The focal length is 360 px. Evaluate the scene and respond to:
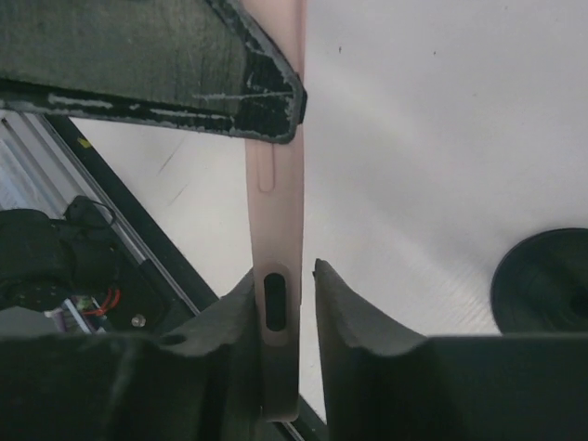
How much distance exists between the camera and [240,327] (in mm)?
84

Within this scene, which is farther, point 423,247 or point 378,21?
point 378,21

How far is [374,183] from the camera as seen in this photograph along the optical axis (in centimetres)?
33.3

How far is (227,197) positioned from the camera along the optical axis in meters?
0.388

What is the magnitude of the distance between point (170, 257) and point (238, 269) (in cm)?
8.9

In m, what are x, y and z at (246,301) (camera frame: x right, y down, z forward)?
(-0.013, 0.023, 0.101)

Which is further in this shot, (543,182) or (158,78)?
(543,182)

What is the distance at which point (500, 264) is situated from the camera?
0.288 m

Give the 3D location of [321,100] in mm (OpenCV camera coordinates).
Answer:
(28, -119, 361)

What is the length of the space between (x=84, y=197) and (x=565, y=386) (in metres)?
0.507

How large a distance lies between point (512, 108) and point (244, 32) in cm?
30.7

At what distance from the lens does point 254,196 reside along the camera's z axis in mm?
87

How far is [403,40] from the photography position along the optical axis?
1.110 feet

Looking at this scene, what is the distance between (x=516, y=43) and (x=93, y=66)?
1.151 feet

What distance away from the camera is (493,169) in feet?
0.984

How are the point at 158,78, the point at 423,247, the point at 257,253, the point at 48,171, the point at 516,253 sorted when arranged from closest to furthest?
the point at 158,78 < the point at 257,253 < the point at 516,253 < the point at 423,247 < the point at 48,171

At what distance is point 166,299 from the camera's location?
0.396 meters

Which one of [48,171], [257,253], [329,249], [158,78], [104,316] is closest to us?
[158,78]

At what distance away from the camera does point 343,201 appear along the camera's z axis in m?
0.342

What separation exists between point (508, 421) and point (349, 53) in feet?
1.231

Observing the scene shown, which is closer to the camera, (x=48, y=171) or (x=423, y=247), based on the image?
(x=423, y=247)

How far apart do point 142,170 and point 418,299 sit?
34.0cm

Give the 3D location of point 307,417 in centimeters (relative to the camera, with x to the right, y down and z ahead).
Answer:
(1.3, 18.3, 33.2)
